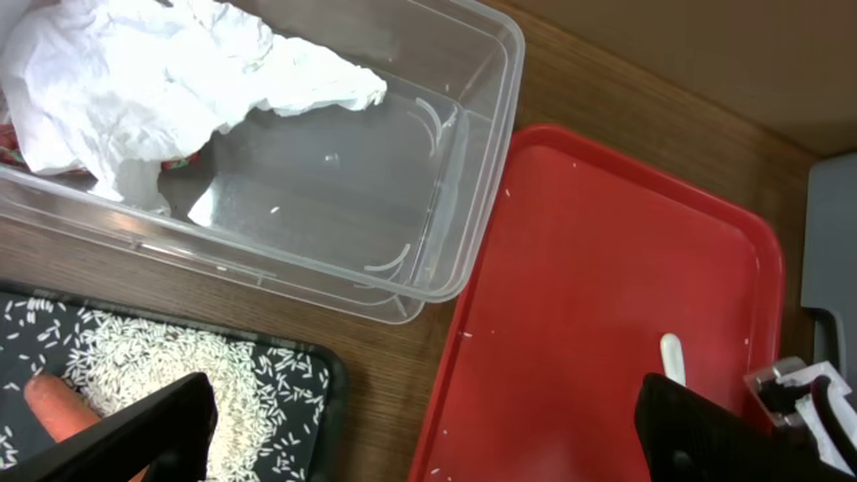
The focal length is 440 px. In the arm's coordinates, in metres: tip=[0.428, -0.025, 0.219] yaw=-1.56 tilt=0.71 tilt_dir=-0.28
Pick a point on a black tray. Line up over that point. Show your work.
Black tray: at (314, 454)
Spot straight below the gripper: (351, 354)
Offset right in the picture ≈ -0.022 m
Offset up in the picture ≈ -0.066 m
Picture right, in the arm's axes = (cos(yaw), sin(yaw)) = (cos(-1.56), sin(-1.56)) = (0.011, -1.000)
Picture up, in the arm's axes = (-sin(yaw), cos(yaw)) = (1.000, 0.011)
Move = offset right × picture right + offset up × picture up = -0.022 × (0.011, -1.000) + (-0.066) × (1.000, 0.011) = (-0.066, 0.021) m
Goal = tip + move = (0.428, -0.025) + (-0.066, 0.021) = (0.362, -0.004) m
Length of the move = √((-0.066)² + 0.021²) = 0.069 m
Lined up already (within 0.02 m)? 0.069 ≥ 0.02, so no
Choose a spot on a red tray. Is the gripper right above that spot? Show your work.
Red tray: at (626, 260)
Spot straight below the gripper: (351, 354)
Offset right in the picture ≈ 0.234 m
Offset up in the picture ≈ 0.080 m
Picture right, in the arm's axes = (cos(yaw), sin(yaw)) = (cos(-1.56), sin(-1.56)) = (0.011, -1.000)
Picture up, in the arm's axes = (-sin(yaw), cos(yaw)) = (1.000, 0.011)
Move = offset right × picture right + offset up × picture up = 0.234 × (0.011, -1.000) + 0.080 × (1.000, 0.011) = (0.083, -0.233) m
Goal = tip + move = (0.428, -0.025) + (0.083, -0.233) = (0.511, -0.258) m
Length of the move = √(0.083² + (-0.233)²) = 0.247 m
Lined up (within 0.02 m)? 0.247 ≥ 0.02, so no
